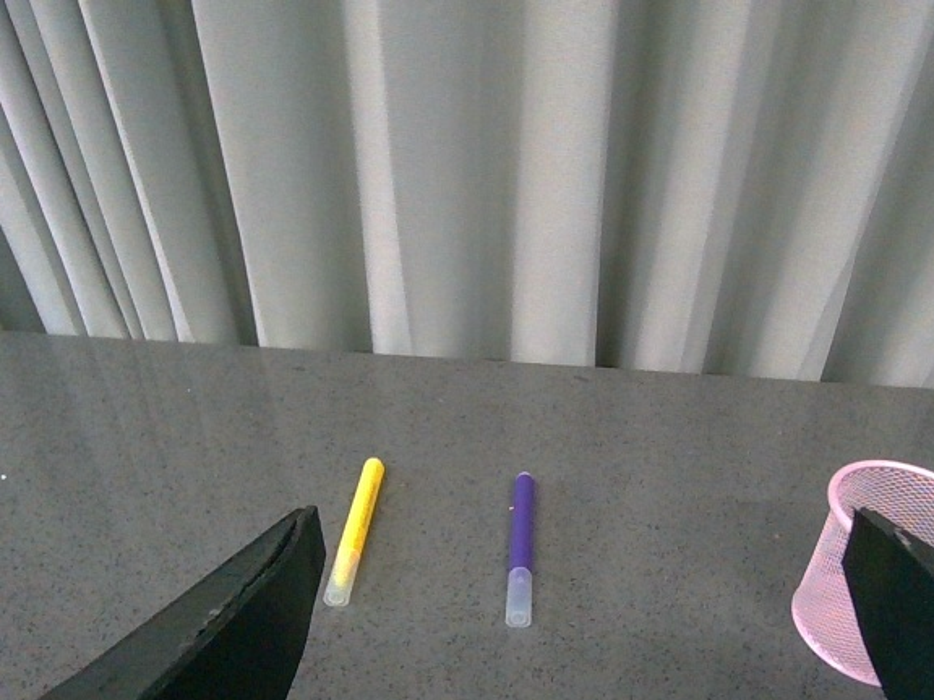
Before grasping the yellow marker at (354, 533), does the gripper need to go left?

yes

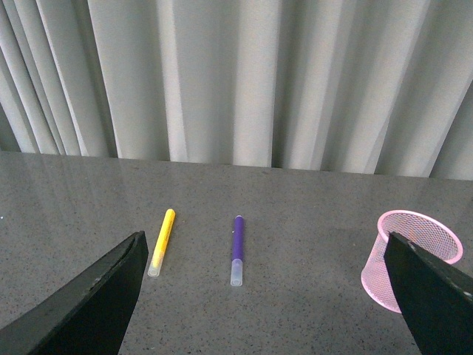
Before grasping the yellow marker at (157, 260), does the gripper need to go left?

yes

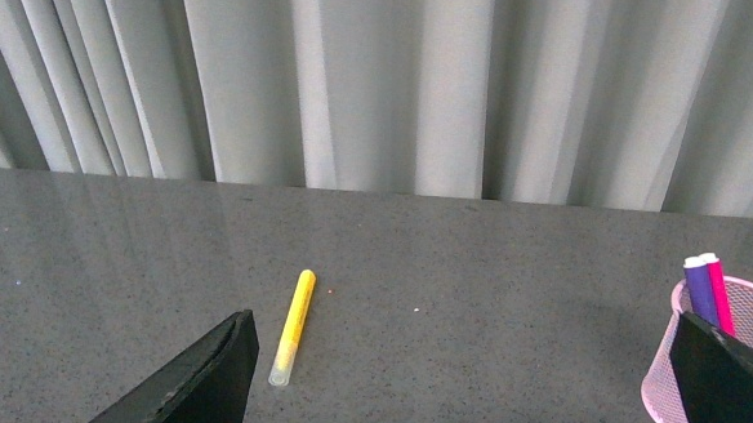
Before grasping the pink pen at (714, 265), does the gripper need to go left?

no

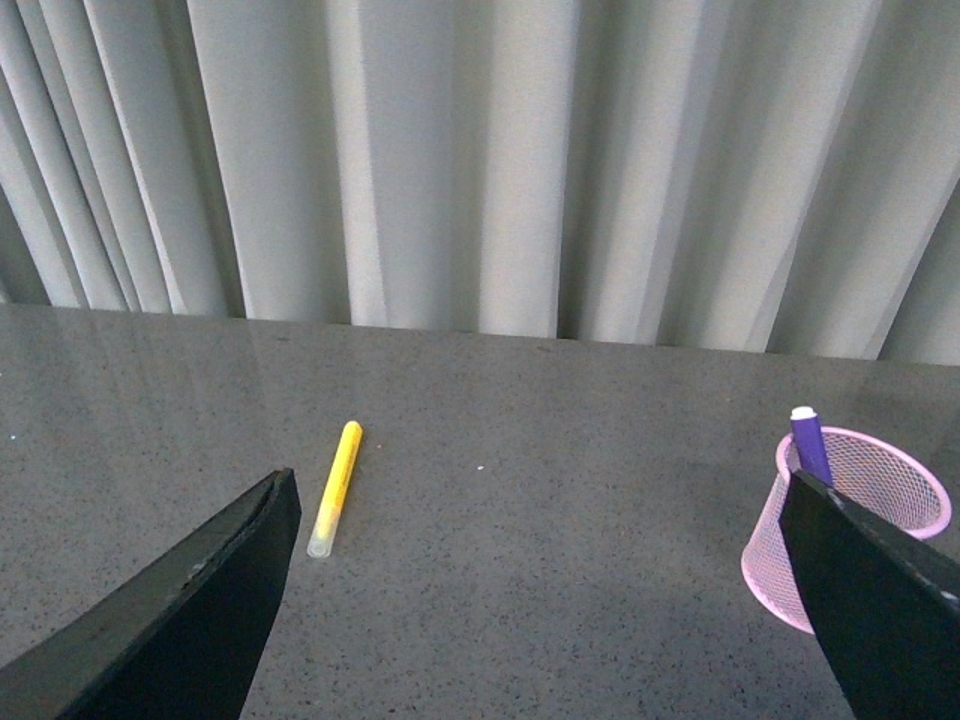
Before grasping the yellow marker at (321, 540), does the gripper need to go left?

yes

